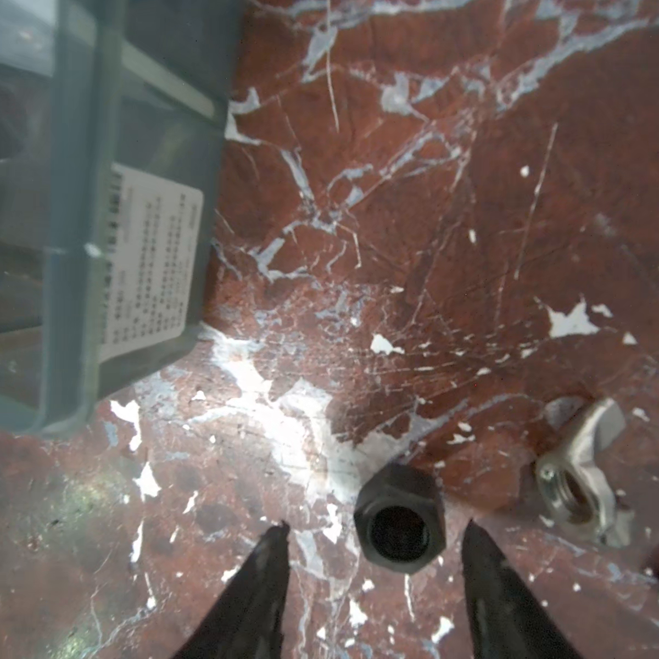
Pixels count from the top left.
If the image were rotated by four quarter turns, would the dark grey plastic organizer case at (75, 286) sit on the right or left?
left
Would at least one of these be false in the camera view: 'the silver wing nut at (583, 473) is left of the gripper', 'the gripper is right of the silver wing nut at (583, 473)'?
yes
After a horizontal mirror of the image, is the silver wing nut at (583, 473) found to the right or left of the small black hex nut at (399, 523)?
left
